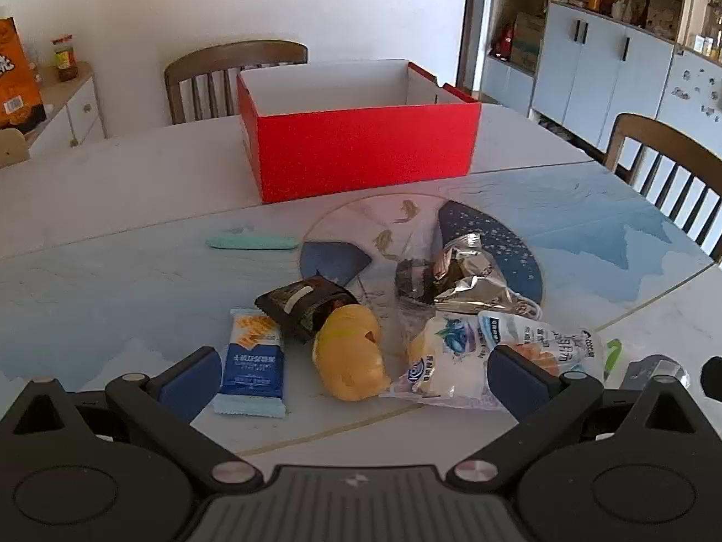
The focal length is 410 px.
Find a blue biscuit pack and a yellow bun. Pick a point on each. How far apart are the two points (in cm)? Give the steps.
Blue biscuit pack: pixel (254, 361), depth ≈ 28.3 cm
Yellow bun: pixel (351, 353), depth ≈ 25.6 cm
Gap across the image ≈ 7.1 cm
Depth gap = 28.3 - 25.6 = 2.7 cm
Distance = √(gap across the image² + depth gap²) = √(7.1² + 2.7²) = 7.6 cm
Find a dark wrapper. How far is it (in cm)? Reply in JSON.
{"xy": [304, 306], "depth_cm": 30.2}
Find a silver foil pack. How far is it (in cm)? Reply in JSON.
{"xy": [464, 278], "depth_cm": 32.3}
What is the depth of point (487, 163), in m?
0.580
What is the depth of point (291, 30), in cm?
117.2
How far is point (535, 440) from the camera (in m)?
0.066
